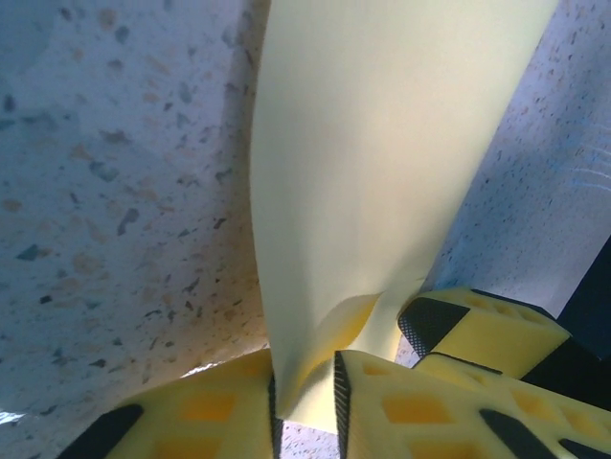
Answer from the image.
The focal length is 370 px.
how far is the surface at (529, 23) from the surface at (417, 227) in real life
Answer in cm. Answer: 7.1 centimetres
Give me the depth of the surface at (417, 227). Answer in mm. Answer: 124 millimetres
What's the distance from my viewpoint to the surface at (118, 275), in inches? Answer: 2.5 inches
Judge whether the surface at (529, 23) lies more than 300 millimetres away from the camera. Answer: no
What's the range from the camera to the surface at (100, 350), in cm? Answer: 6.8 centimetres
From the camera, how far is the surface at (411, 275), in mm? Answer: 139 millimetres
